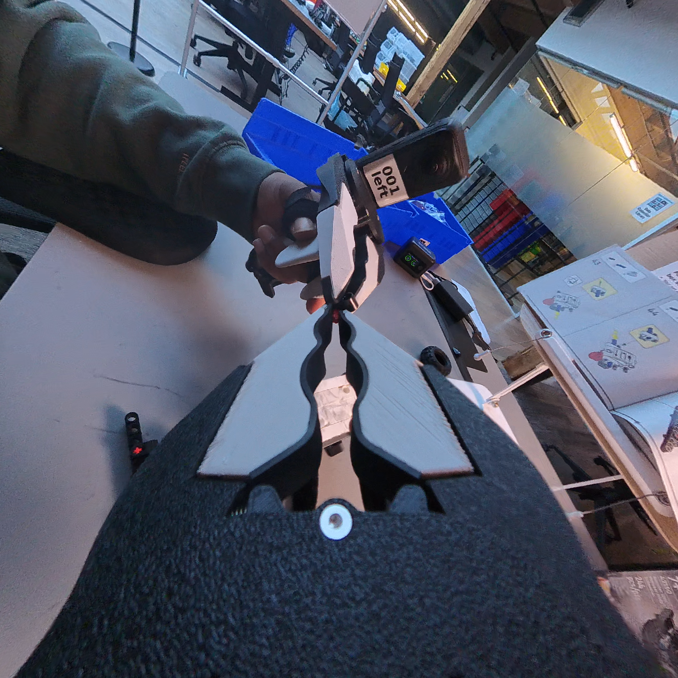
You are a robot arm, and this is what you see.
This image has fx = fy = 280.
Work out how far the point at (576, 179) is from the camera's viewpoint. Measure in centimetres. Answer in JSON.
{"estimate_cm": 372.7}
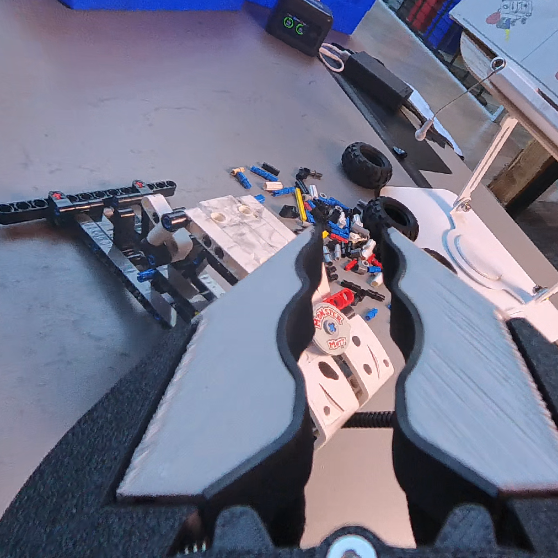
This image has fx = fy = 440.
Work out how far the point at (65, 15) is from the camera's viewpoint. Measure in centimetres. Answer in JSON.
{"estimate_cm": 42.0}
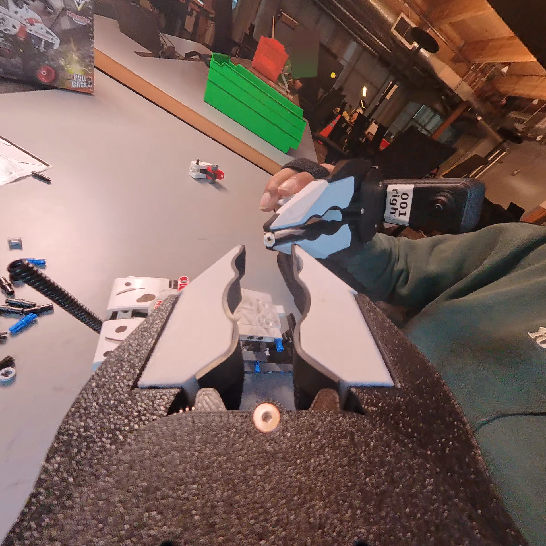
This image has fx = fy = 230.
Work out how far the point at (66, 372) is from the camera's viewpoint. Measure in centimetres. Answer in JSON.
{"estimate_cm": 16.3}
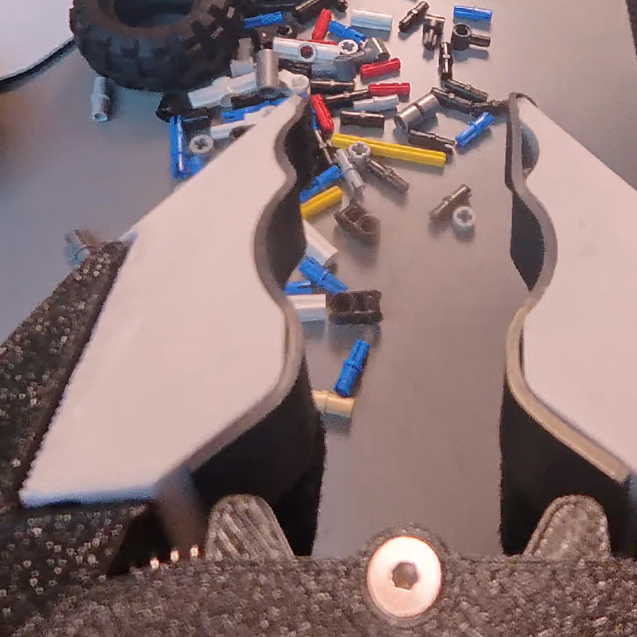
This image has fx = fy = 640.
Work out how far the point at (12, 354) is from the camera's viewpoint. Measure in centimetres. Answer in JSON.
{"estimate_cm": 8.5}
